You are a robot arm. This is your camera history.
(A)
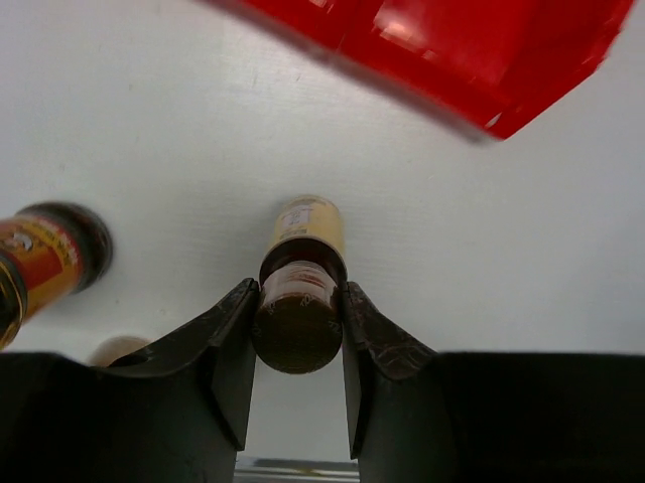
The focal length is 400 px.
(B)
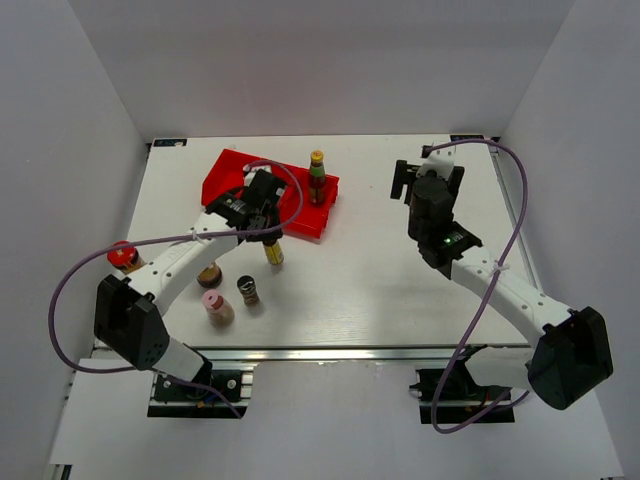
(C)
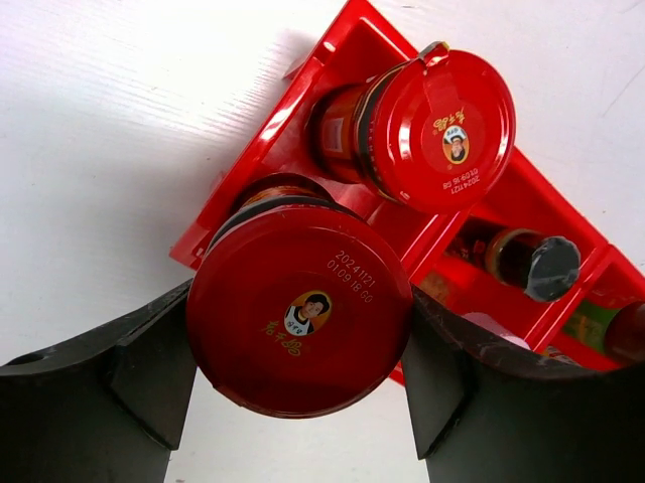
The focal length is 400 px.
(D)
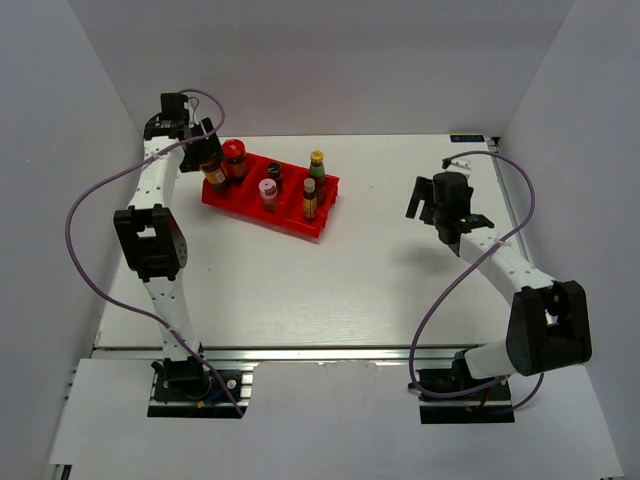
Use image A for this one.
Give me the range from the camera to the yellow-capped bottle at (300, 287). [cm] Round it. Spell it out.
twelve centimetres
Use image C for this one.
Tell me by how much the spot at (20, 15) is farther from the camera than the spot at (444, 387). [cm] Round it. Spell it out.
thirteen centimetres
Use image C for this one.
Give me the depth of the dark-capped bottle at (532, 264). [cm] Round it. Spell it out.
twenty-three centimetres
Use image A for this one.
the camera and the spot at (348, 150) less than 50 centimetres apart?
yes
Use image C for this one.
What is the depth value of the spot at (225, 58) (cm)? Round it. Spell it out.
twenty-five centimetres
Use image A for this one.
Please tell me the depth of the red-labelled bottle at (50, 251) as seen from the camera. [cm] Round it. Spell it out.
twenty-two centimetres
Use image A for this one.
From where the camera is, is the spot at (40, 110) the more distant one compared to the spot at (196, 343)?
yes
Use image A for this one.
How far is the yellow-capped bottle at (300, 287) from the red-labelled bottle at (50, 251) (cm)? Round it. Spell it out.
eighteen centimetres
